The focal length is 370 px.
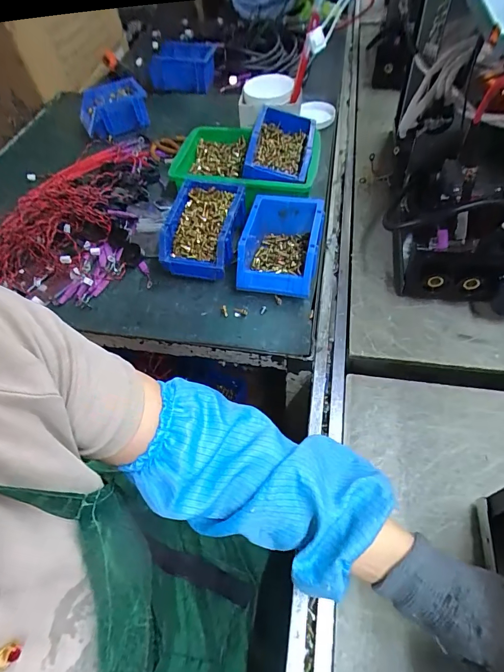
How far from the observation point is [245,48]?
2.972 ft

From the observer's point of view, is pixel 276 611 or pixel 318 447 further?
pixel 276 611

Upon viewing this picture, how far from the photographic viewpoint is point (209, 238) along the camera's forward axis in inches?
22.38

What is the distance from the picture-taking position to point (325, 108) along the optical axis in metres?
0.855

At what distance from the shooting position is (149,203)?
0.659 m

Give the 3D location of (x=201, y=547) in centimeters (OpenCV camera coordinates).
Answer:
(-6.3, 26.3, 46.4)

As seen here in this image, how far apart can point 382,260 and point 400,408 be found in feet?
0.894

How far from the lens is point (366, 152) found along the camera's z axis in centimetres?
74.4

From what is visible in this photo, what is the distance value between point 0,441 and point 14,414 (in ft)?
0.048

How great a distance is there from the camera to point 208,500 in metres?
0.295

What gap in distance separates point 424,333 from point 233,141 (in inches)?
19.07

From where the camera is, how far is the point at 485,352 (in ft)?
1.653

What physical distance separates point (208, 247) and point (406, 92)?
2.102 feet

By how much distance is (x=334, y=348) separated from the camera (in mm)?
534

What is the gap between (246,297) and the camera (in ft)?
1.823

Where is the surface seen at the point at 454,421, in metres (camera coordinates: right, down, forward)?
(0.244, 0.103, 0.448)

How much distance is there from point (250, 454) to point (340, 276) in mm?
386

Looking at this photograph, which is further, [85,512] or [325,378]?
[325,378]

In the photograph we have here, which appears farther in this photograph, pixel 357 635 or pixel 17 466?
pixel 357 635

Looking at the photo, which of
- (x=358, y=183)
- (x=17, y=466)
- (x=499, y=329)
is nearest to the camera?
(x=17, y=466)

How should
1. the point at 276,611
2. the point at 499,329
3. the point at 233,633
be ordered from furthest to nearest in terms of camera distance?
the point at 276,611 → the point at 499,329 → the point at 233,633

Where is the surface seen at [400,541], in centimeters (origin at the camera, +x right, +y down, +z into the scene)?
(11.5, 16.0, 29.0)

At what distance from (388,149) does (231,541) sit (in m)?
0.781
